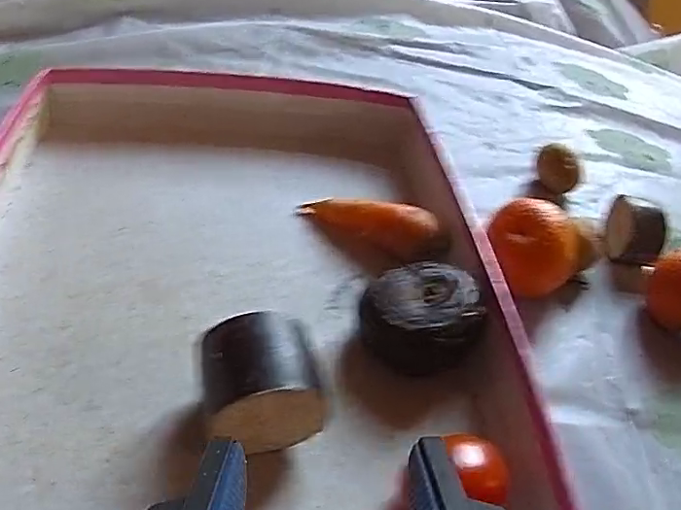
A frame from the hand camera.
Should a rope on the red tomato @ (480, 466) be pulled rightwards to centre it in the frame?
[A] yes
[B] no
[B]
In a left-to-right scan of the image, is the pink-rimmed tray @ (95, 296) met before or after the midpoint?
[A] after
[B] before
[B]
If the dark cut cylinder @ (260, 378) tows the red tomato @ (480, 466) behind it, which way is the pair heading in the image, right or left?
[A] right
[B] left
[B]
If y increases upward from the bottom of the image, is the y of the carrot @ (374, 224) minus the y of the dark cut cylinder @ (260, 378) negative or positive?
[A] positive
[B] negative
[A]
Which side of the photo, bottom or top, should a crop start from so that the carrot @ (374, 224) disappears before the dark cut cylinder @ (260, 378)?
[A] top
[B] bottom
[A]
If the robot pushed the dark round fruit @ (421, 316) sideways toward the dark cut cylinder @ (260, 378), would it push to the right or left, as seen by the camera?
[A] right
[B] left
[B]
